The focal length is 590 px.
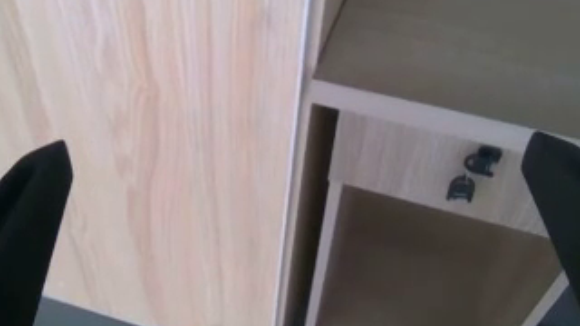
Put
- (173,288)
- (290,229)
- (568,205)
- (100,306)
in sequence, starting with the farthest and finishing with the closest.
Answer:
(100,306), (173,288), (290,229), (568,205)

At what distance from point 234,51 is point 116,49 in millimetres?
135

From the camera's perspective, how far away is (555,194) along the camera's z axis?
122mm

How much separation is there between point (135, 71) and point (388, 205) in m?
0.710

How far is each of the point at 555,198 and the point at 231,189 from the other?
61.2cm

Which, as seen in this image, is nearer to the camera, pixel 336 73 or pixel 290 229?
pixel 336 73

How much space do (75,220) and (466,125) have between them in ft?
1.942

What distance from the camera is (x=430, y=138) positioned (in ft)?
1.925

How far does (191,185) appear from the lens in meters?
0.737

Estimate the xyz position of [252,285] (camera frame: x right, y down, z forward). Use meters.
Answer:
(-0.055, 0.181, 0.857)

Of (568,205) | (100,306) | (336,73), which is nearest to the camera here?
(568,205)

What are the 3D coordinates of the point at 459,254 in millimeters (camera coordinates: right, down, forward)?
(320, 177, 1149)

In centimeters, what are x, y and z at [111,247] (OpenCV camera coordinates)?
(-28.0, 13.5, 90.4)

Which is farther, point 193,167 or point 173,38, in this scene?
point 193,167

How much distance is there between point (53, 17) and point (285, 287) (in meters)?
0.478

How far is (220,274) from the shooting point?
34.02 inches

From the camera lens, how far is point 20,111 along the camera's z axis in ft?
2.404

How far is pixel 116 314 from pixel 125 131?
0.507m

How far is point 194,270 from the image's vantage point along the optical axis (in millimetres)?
877

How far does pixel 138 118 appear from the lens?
2.224 feet

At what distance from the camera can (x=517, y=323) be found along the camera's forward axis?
0.819m

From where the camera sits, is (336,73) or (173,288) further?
(173,288)

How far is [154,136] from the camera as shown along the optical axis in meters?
0.690
